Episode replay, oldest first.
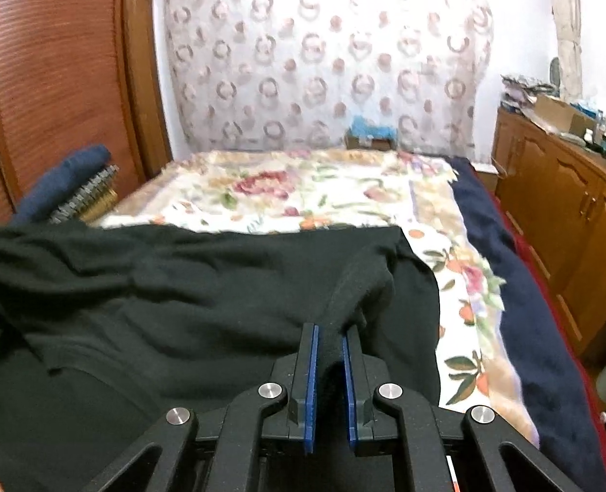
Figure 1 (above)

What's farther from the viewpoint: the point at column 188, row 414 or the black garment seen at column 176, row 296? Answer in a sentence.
From the camera's viewpoint, the farther of the point at column 188, row 414 and the black garment seen at column 176, row 296 is the black garment seen at column 176, row 296.
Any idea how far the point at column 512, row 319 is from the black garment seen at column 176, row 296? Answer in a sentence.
The estimated distance from the black garment seen at column 176, row 296 to the point at column 512, row 319 is 60.0 centimeters.
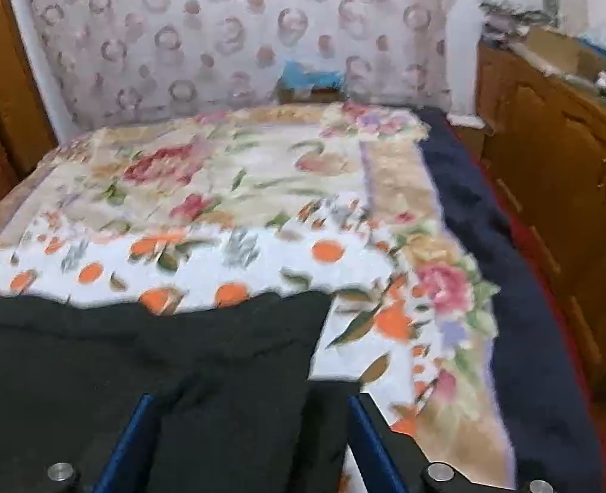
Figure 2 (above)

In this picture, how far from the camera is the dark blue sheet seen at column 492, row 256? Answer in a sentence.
The camera is separated from the dark blue sheet seen at column 492, row 256 by 61.8 centimeters.
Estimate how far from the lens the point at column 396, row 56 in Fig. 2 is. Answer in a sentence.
Looking through the camera, the point at column 396, row 56 in Fig. 2 is about 161.0 centimeters away.
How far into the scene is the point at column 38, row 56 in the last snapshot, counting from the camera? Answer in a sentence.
The z-distance from the camera to the point at column 38, row 56 in the last snapshot is 144.3 centimeters.
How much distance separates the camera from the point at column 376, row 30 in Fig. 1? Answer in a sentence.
The photo places the point at column 376, row 30 in Fig. 1 at a depth of 148.6 centimeters.
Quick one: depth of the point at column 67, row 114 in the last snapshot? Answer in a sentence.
Seen from the camera, the point at column 67, row 114 in the last snapshot lies at a depth of 176.8 centimeters.
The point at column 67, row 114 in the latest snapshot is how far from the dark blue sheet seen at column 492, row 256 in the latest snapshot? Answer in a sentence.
Between the dark blue sheet seen at column 492, row 256 in the latest snapshot and the point at column 67, row 114 in the latest snapshot, the distance is 218.6 centimeters.
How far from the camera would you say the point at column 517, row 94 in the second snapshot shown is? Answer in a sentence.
The range from the camera to the point at column 517, row 94 in the second snapshot shown is 130.7 centimeters.
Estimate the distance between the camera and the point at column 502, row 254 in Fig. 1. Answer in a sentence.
The range from the camera to the point at column 502, row 254 in Fig. 1 is 67.0 centimeters.
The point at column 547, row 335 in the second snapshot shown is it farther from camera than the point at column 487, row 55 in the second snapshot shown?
no
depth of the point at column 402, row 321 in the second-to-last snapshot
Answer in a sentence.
The point at column 402, row 321 in the second-to-last snapshot is at a depth of 18.8 centimeters.
